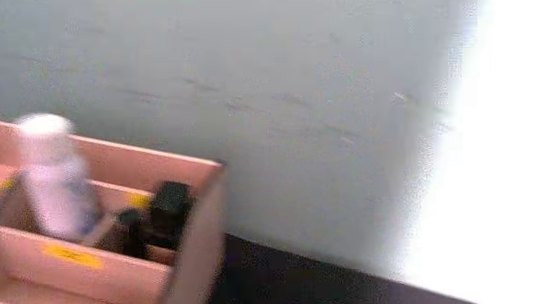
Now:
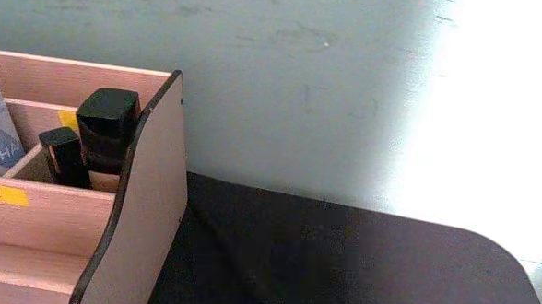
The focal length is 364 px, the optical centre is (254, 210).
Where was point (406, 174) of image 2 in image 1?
[417, 249]
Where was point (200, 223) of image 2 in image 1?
[231, 282]
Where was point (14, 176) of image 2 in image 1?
[92, 245]
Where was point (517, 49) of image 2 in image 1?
[510, 155]
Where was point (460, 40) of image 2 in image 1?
[460, 145]
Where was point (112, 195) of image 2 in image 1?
[169, 268]
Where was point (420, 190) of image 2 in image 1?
[430, 263]
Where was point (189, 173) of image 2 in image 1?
[227, 238]
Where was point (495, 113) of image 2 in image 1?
[495, 204]
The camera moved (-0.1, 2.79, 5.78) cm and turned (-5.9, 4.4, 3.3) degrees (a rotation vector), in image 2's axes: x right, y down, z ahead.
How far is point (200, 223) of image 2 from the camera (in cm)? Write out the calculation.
In image 1: (231, 282)
Lens distortion: small
Without the rotation = (231, 282) rotated by (5.9, -4.4, -3.3) degrees = (206, 246)
Parallax in y = 246 - 223 = 23 px
Pixels from centre = 246 - 210 = 36 px
Depth = (focal length × move down - pixels from centre × move ahead) / parallax = (364 × 2.79 - 36 × 5.78) / 23 = (1015.56 - 208.08) / 23 = 807.48 / 23 = 35.1 cm
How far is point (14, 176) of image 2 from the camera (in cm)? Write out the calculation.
In image 1: (92, 245)
Lens distortion: small
Without the rotation = (92, 245) rotated by (5.9, -4.4, -3.3) degrees = (60, 218)
Parallax in x = 60 - 14 = 46 px
Pixels from centre = 60 - 254 = -194 px
Depth = (focal length × move right - pixels from centre × move ahead) / parallax = (364 × (-0.1) - (-194) × 5.78) / 46 = (-36.4 - (-1121.32)) / 46 = 1084.92 / 46 = 23.6 cm
